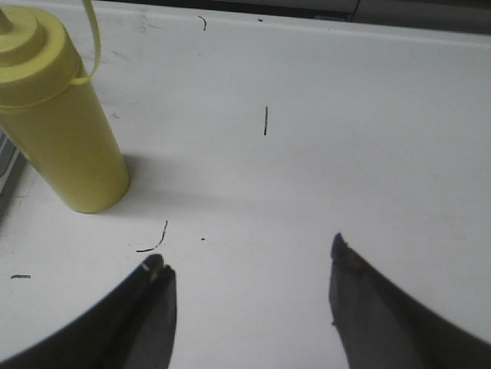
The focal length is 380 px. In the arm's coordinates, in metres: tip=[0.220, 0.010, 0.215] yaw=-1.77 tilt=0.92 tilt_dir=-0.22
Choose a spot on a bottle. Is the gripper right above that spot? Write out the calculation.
Bottle: pixel (54, 119)
Where the gripper would land: (245, 360)
Offset right in the picture: about -0.114 m
Offset up in the picture: about 0.116 m
Picture right, in the arm's axes = (cos(yaw), sin(yaw)) = (cos(-1.77), sin(-1.77)) = (-0.198, -0.980)
Picture up, in the arm's axes = (-sin(yaw), cos(yaw)) = (0.980, -0.198)
Move = offset right * picture right + offset up * picture up = -0.114 * (-0.198, -0.980) + 0.116 * (0.980, -0.198) = (0.136, 0.089) m
Target = tip + move = (0.220, 0.010) + (0.136, 0.089) = (0.356, 0.099) m
Distance to move = sqrt(0.136^2 + 0.089^2) = 0.163 m
Lined up (within 0.02 m)? 0.163 >= 0.02, so no
